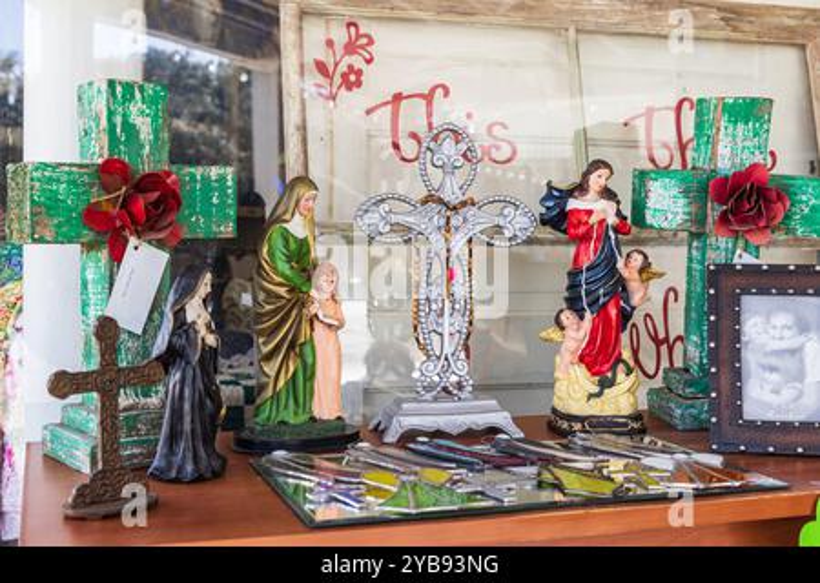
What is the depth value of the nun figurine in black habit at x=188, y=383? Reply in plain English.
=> It's about 130 centimeters away.
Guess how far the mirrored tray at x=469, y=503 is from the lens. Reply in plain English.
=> 124 centimeters, roughly.
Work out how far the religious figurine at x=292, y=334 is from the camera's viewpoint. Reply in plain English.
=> It's roughly 140 centimeters from the lens.
